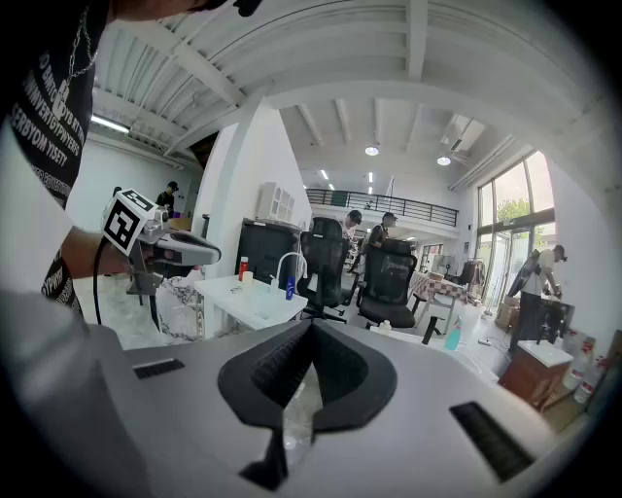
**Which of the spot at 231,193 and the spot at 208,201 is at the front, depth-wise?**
the spot at 231,193

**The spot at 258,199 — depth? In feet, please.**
8.6 ft

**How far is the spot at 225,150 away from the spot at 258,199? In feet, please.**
3.4 ft

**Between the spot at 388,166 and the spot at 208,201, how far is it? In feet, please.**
24.0 ft

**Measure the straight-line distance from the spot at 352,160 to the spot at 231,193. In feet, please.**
22.4 ft

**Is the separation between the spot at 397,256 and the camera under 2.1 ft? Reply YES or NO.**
NO

